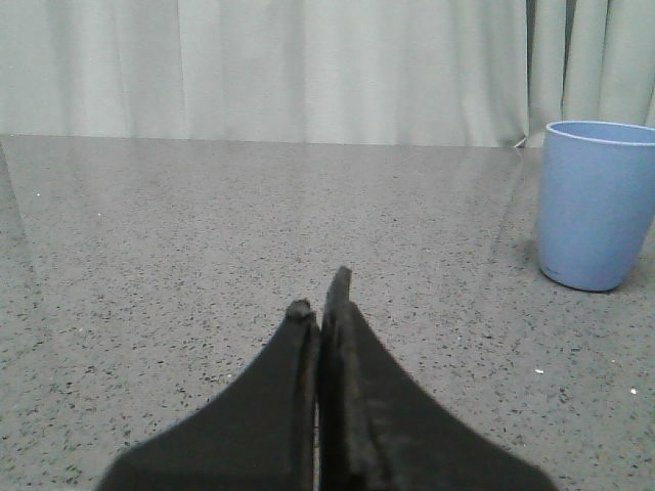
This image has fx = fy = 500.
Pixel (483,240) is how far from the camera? It's 429 mm away.
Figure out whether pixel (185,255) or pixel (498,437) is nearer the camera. Pixel (498,437), by the look of it.
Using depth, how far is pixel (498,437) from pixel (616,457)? Best guess: 47 mm.
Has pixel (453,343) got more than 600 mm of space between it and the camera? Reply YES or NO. NO.
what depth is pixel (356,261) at 385 mm or so.
